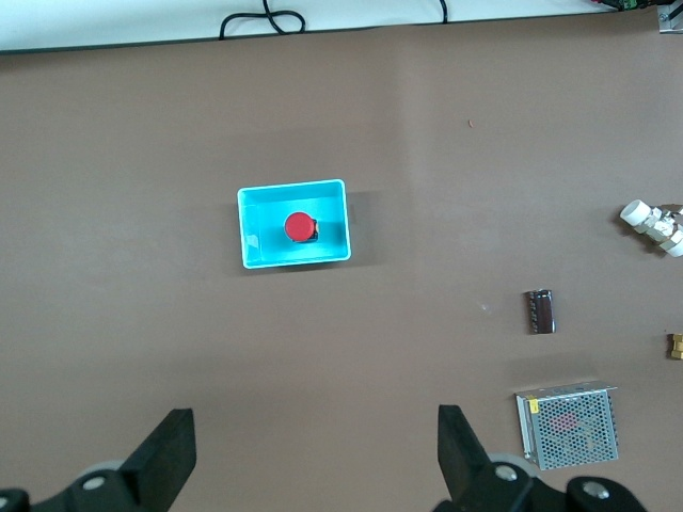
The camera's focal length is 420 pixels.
range to point 517,70	619 mm
range to point 257,270	618 mm
range to point 658,486	594 mm
range to point 483,233	613 mm
range to point 380,435	606 mm
range to point 652,102	612 mm
point 316,354 depth from viewpoint	613 mm
